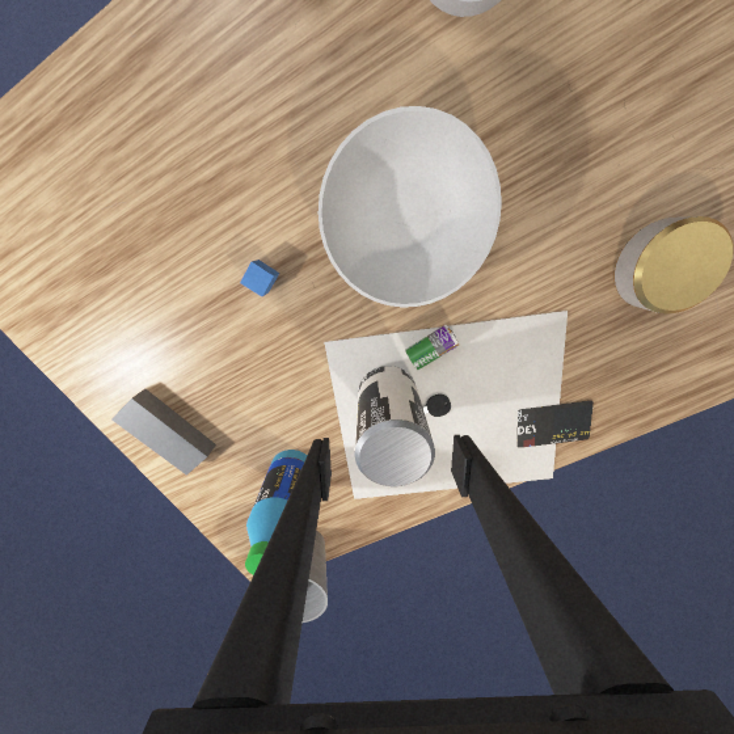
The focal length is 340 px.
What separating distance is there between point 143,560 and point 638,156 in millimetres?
2064

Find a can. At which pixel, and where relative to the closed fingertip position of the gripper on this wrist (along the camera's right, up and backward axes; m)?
[392,429], offset (0.011, -0.016, -0.136)

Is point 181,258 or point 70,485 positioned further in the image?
point 70,485

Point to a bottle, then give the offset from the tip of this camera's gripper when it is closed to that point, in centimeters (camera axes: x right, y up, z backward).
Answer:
(271, 502), offset (-10.4, -10.3, -21.0)

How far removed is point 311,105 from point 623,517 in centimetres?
183.1

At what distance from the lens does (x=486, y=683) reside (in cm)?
189.9

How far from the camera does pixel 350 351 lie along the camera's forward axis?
1.208 ft

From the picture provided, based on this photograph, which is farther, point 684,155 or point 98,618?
point 98,618

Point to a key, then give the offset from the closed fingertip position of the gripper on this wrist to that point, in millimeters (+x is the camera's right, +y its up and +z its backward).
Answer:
(438,405), offset (73, -12, -262)

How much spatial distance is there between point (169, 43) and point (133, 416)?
34.5 cm

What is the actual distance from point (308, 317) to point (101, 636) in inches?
94.37

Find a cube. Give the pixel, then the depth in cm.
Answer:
(260, 278), 31.8 cm

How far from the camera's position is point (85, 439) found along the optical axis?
4.243 ft

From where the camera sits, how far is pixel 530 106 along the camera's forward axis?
28.7 cm

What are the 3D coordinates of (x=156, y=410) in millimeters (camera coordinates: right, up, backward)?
(-236, -49, -379)

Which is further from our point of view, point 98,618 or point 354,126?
point 98,618

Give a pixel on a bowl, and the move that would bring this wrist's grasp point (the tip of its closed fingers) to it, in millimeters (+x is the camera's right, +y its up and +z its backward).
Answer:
(409, 206), offset (30, 181, -185)

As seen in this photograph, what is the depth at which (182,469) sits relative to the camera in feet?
1.311

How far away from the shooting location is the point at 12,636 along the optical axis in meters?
1.747

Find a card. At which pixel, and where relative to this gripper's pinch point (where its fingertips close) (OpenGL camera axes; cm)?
(555, 424), offset (21.4, -3.5, -27.4)

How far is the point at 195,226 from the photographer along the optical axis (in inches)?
12.69

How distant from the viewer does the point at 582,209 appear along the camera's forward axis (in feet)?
1.037

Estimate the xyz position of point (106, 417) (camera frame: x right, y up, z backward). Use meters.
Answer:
(-0.310, -0.060, -0.402)
